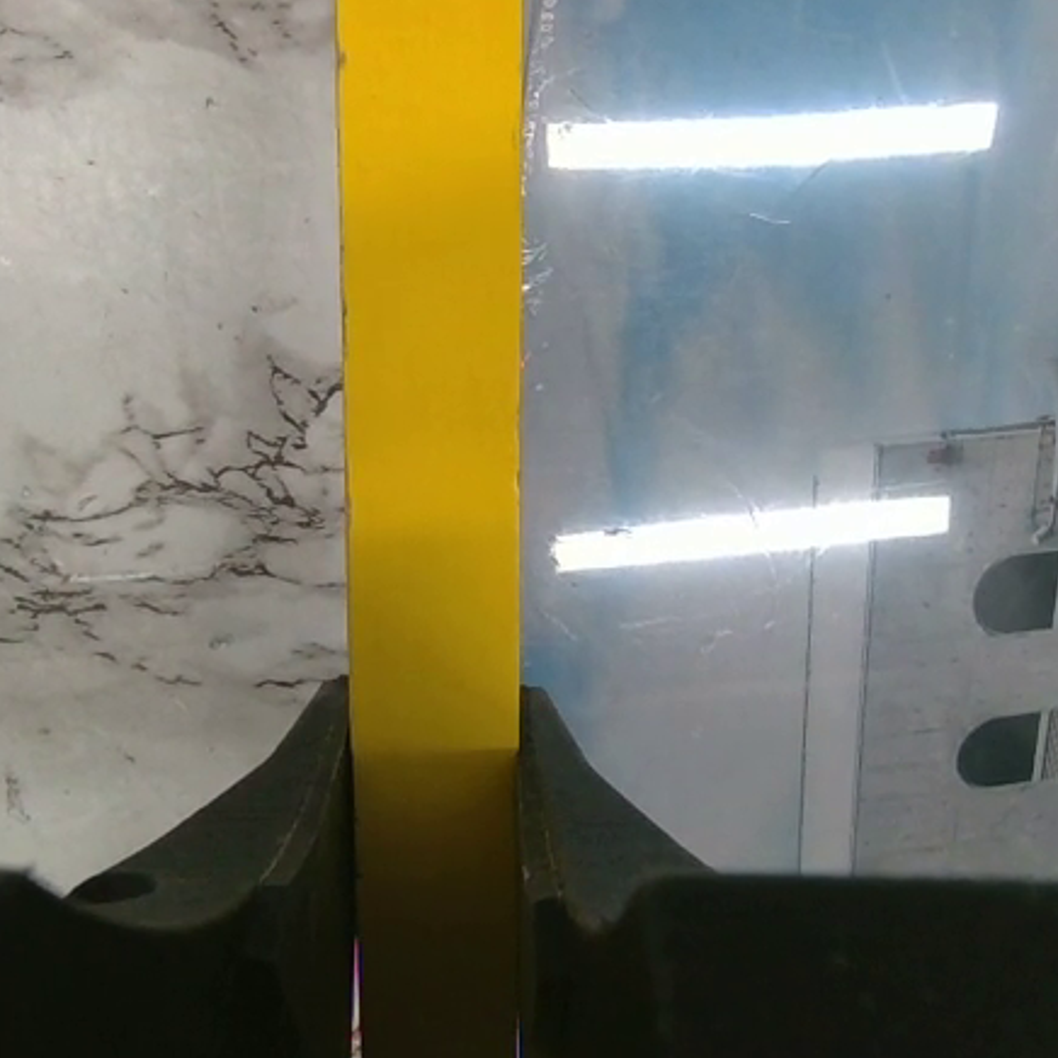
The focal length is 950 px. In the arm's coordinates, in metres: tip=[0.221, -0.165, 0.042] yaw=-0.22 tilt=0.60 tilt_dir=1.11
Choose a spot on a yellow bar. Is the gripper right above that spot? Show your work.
Yellow bar: at (428, 59)
Going straight down, the gripper lands at: (445, 707)
Gap right in the image ≈ -0.004 m
Gap up in the image ≈ 0.085 m
Image right, in the arm's axes = (cos(yaw), sin(yaw)) = (cos(-0.22), sin(-0.22)) = (0.976, -0.218)
Image up, in the arm's axes = (-sin(yaw), cos(yaw)) = (0.218, 0.976)
Move = gap right * image right + gap up * image up = -0.004 * (0.976, -0.218) + 0.085 * (0.218, 0.976) = (0.015, 0.084) m
Goal = tip + move = (0.221, -0.165) + (0.015, 0.084) = (0.236, -0.081) m
Length of the move = sqrt(0.015^2 + 0.084^2) = 0.085 m
Lined up (within 0.02 m)? 0.085 >= 0.02, so no
